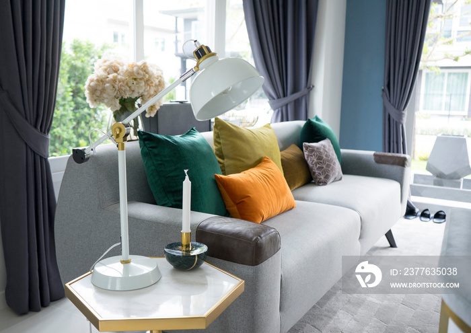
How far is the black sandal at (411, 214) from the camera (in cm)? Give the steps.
Edge pixels: (404, 214), (418, 214)
True span ≈ 14.1 cm
Span in the image = 418 - 404 = 14 px
Focal length ≈ 420 px
Depth = focal length × true span / span in the image = 420 × 14.1 / 14 = 423.0 cm
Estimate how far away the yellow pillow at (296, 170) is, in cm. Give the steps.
Edge pixels: (287, 147), (301, 186)
True span ≈ 28.9 cm
Span in the image = √((301 - 287)² + (186 - 147)²) = 41 px
Depth = focal length × true span / span in the image = 420 × 28.9 / 41 = 296.0 cm
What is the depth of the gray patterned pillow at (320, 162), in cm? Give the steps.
Edge pixels: (313, 142), (329, 184)
True span ≈ 32.1 cm
Span in the image = √((329 - 313)² + (184 - 142)²) = 45 px
Depth = focal length × true span / span in the image = 420 × 32.1 / 45 = 299.6 cm
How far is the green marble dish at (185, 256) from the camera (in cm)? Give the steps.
Edge pixels: (164, 255), (207, 254)
True span ≈ 13.6 cm
Span in the image = √((207 - 164)² + (255 - 254)²) = 43 px
Depth = focal length × true span / span in the image = 420 × 13.6 / 43 = 132.8 cm
